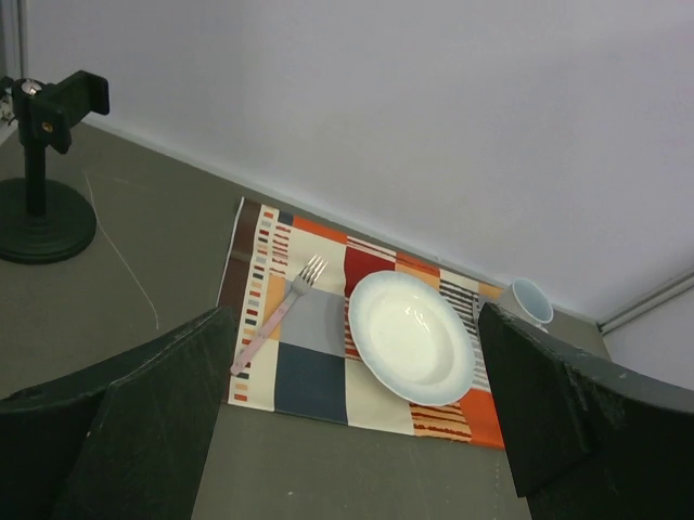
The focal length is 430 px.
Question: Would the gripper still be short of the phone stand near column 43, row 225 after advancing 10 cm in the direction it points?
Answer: Yes.

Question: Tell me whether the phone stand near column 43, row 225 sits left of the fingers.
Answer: Yes.

